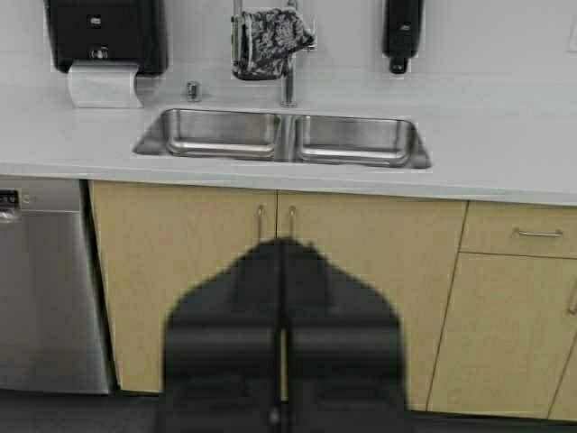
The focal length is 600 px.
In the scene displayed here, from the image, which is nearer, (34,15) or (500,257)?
(500,257)

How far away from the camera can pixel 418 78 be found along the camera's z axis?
171.6 cm

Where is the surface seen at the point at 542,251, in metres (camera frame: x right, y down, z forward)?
(0.577, 0.040, 1.363)

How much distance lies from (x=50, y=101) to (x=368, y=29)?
0.917 m

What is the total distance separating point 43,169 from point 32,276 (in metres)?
0.319

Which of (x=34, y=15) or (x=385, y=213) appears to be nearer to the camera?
(x=385, y=213)

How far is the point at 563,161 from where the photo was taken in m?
1.422

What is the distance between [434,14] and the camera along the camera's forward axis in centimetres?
163.6

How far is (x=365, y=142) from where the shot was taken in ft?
5.564

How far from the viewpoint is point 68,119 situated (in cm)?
156.3

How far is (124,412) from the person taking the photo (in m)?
1.683

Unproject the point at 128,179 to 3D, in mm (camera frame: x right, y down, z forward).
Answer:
(-355, -120, 1315)

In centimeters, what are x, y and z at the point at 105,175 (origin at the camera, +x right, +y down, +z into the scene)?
(-40.4, -12.8, 131.5)

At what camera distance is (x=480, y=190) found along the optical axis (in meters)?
1.283

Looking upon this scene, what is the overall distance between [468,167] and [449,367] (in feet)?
1.734

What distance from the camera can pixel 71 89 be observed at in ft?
5.266

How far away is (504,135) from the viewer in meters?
1.574

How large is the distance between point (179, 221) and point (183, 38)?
0.617 metres

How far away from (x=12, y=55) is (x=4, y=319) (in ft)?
2.568

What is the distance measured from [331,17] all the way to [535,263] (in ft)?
2.792
